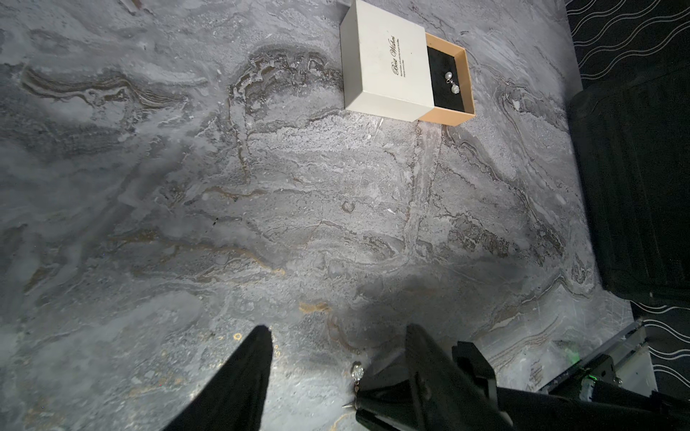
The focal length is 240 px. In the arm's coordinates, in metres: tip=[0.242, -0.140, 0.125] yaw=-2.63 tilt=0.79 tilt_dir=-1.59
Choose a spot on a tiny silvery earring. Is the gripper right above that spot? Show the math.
Tiny silvery earring: at (449, 74)
Where the gripper would land: (274, 296)
Error right in the image ≈ 0.193 m
Error up in the image ≈ 0.236 m
Image right, in the arm's axes = (cos(yaw), sin(yaw)) = (cos(-2.63), sin(-2.63)) = (-0.872, -0.490)
Image up, in the arm's axes = (-sin(yaw), cos(yaw)) = (0.490, -0.872)
Move = error right · image right + error up · image up = 0.193 · (-0.872, -0.490) + 0.236 · (0.490, -0.872) = (-0.053, -0.300) m
Goal = tip + move = (0.242, -0.140) + (-0.053, -0.300) = (0.189, -0.440) m
Length of the move = √((-0.053)² + (-0.300)²) = 0.305 m
Lined up (within 0.02 m)? 0.305 ≥ 0.02, so no
